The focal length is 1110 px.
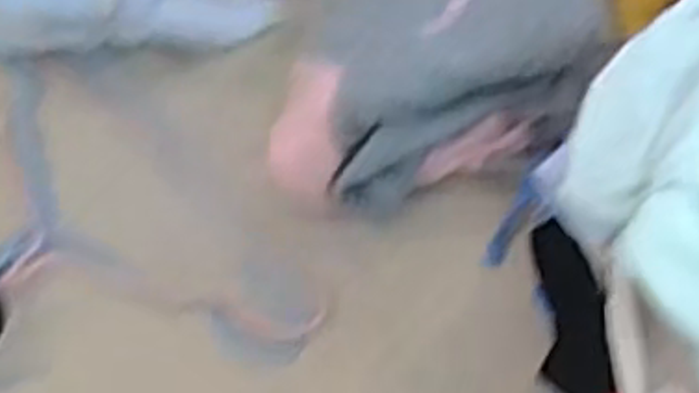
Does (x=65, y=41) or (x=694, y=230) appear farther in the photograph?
(x=65, y=41)

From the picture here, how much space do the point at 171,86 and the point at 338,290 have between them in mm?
160

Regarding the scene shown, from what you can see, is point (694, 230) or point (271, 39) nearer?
point (694, 230)

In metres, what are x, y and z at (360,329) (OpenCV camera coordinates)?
(0.007, 0.070, 0.595)

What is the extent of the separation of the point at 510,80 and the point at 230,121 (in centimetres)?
17.1

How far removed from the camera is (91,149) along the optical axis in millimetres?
660

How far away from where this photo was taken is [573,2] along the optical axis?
0.57 meters

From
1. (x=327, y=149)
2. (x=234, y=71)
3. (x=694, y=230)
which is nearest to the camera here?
(x=694, y=230)

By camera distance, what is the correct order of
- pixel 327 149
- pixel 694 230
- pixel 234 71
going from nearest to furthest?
pixel 694 230 → pixel 327 149 → pixel 234 71

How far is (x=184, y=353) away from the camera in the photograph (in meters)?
0.61

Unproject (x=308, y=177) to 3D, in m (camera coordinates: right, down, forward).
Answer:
(-0.021, -0.011, 0.598)

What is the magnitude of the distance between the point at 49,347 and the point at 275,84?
0.611ft

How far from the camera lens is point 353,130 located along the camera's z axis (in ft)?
1.92

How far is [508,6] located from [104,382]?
291 millimetres

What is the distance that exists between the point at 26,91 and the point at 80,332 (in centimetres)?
15.6

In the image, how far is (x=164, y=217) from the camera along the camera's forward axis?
0.64 m

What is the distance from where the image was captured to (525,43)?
1.850ft

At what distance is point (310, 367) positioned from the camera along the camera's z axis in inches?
23.39

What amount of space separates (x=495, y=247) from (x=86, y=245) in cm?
22.8

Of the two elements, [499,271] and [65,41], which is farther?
[65,41]

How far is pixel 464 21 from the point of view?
1.904 ft

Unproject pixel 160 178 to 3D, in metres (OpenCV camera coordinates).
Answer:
(-0.106, -0.011, 0.648)

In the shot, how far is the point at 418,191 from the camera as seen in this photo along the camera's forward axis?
0.62m
